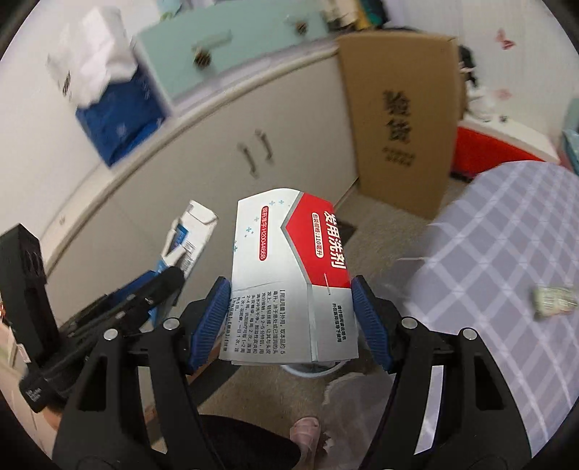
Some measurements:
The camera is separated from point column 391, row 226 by 100.6 cm.
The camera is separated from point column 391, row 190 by 102.0 cm.
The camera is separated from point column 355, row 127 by 89.6 cm.
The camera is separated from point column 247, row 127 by 57.2 cm.
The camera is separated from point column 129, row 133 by 45.9 cm.
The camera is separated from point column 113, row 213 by 38.2 cm.
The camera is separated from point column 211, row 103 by 46.8 cm.
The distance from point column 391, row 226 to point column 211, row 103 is 91.9 cm.
